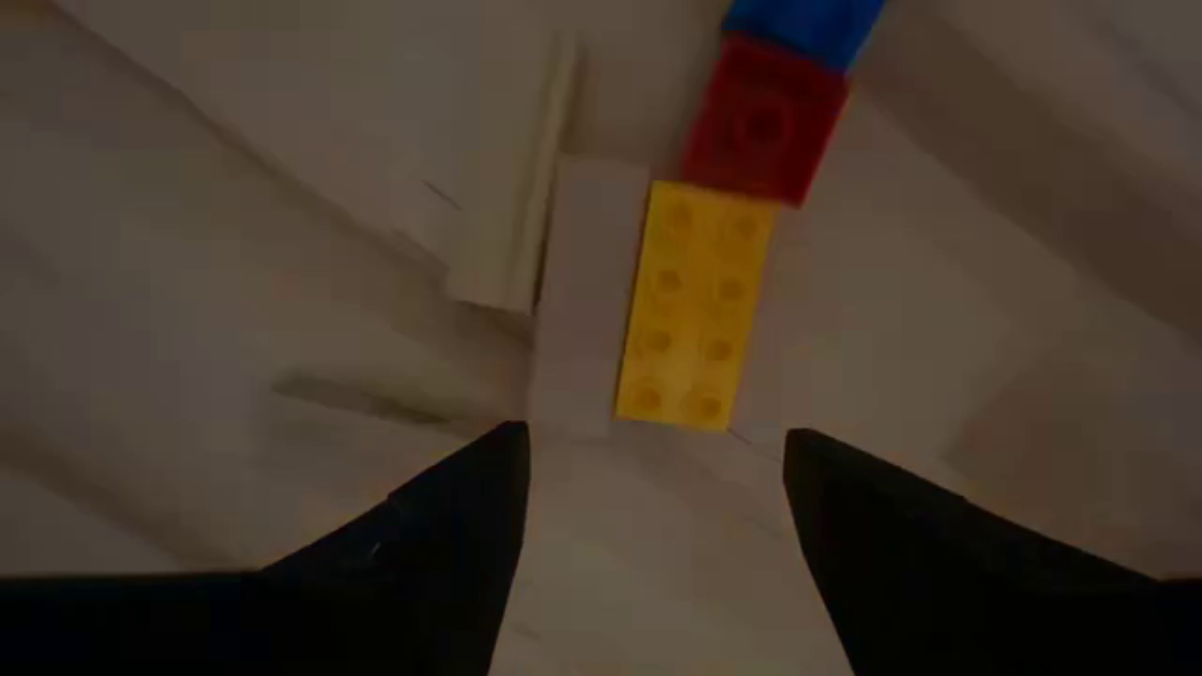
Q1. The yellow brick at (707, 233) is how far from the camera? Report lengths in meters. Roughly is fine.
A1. 0.16 meters

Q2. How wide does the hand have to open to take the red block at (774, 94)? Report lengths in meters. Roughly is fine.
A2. 0.03 meters

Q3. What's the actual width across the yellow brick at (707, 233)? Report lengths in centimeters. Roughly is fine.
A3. 3 centimeters

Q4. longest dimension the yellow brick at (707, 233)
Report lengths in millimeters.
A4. 63 millimeters

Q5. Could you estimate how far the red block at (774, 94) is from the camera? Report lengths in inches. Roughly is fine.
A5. 6 inches

